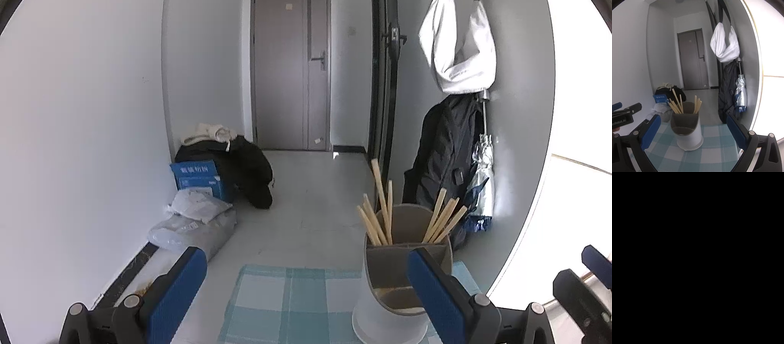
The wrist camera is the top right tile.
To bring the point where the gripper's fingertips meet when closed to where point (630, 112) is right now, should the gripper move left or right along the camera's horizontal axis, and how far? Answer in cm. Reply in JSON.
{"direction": "left", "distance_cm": 12.6}

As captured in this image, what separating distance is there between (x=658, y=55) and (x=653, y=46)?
249 millimetres

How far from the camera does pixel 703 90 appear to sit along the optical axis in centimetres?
247.7

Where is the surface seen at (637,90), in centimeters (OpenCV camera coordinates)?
(-89.6, 5.5, 96.0)

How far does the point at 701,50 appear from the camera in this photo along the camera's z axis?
2.364m

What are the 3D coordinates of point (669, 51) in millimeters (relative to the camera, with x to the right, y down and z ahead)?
(-775, -956, 2008)

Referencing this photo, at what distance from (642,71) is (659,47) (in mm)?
815

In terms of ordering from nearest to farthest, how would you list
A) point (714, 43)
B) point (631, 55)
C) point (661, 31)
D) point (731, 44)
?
point (731, 44), point (714, 43), point (631, 55), point (661, 31)

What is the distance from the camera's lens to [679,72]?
2615mm

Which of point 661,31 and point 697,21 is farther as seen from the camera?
point 697,21

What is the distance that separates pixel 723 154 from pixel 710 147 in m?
0.065

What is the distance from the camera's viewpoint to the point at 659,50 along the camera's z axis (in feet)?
5.201

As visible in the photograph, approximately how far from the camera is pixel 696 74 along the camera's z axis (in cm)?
260.1

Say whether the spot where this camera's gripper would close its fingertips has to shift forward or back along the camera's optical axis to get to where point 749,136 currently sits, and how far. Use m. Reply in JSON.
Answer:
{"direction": "back", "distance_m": 0.067}

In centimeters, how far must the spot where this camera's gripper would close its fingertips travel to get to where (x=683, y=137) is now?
16.2

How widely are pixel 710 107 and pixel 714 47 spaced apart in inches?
45.07

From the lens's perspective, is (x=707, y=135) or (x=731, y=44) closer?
(x=707, y=135)

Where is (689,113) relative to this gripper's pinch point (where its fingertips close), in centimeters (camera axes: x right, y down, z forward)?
(-2.7, 6.1, 18.3)

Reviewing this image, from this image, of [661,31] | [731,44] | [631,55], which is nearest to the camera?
[731,44]

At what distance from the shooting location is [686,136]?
22.3cm

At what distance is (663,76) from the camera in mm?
1751

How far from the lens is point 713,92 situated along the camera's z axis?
2.236 m

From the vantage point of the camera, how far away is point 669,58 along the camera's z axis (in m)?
2.001

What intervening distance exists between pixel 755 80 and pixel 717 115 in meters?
0.967

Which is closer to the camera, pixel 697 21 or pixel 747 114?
pixel 747 114

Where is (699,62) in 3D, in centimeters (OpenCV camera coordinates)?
(3.9, -73.5, 248.7)

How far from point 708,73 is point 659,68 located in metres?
1.470
